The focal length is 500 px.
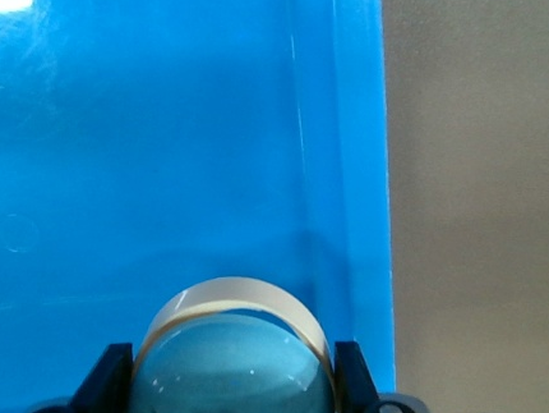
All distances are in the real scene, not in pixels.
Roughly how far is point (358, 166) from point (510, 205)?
7.8cm

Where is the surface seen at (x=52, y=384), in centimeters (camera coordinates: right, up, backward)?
(-9.7, -7.8, -21.7)

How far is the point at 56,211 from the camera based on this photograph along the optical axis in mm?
187

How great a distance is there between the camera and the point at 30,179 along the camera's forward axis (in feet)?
0.60

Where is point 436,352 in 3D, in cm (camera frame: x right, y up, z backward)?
(7.0, -6.3, -21.8)

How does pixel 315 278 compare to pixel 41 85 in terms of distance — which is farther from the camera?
pixel 315 278

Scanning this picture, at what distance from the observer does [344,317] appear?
7.24 inches

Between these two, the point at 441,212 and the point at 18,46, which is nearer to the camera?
the point at 18,46

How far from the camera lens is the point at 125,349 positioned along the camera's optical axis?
15.0 cm

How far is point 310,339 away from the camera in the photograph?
14.1 centimetres

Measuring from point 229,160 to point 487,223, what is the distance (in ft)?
0.34

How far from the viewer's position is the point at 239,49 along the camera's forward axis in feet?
0.55

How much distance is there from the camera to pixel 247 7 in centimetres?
16.2

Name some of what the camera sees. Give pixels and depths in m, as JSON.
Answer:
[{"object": "light-blue bell", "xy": [233, 386], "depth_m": 0.124}]

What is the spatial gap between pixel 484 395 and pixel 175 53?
0.20 metres

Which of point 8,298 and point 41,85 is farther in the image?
point 8,298

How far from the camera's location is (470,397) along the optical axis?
22.7 cm

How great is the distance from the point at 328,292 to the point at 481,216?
0.07 metres
